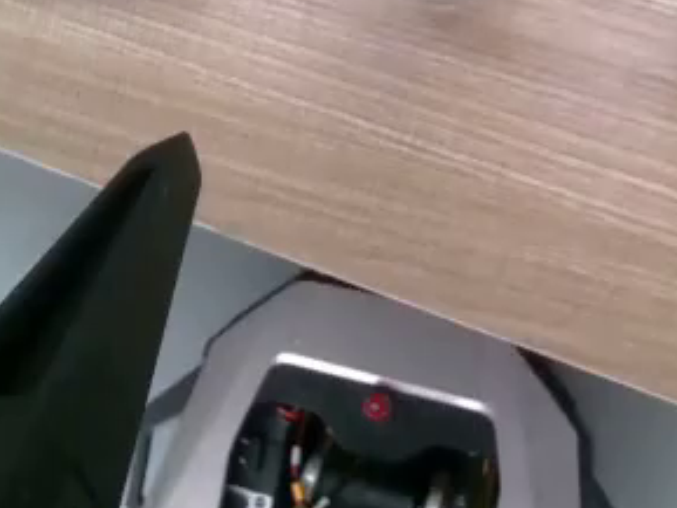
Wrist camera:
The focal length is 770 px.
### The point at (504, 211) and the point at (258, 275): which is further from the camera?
The farther one is the point at (258, 275).

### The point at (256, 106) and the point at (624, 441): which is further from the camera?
The farther one is the point at (624, 441).

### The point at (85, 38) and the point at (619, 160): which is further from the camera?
The farther one is the point at (85, 38).

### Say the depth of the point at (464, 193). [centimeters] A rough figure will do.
Its depth is about 33 centimetres.

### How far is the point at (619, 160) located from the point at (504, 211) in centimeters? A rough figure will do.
Best guess: 5 centimetres.

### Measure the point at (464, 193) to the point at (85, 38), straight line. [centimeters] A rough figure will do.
It's about 21 centimetres.

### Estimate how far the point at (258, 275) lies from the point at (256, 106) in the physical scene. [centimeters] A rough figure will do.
About 84 centimetres.

